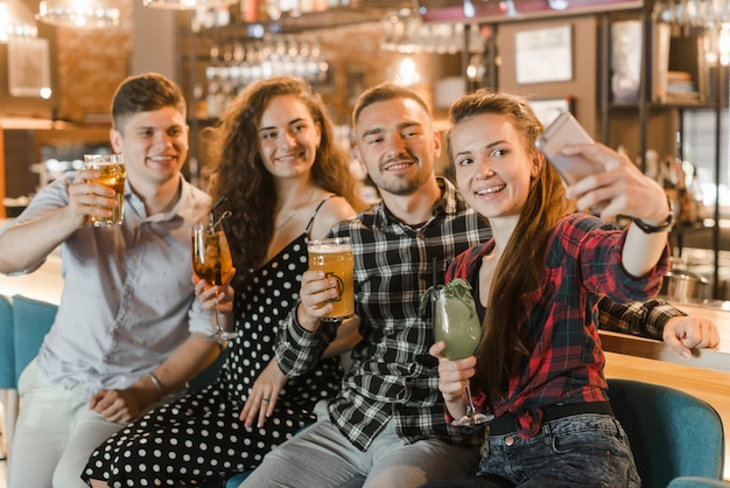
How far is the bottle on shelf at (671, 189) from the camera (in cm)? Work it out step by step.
Edge pixels: (681, 165), (676, 222)
True size ≈ 32.1 cm
Apparent size = √((681 − 676)² + (222 − 165)²) = 57 px
Focal length ≈ 940 px
Depth = focal length × true size / apparent size = 940 × 32.1 / 57 = 529.4 cm
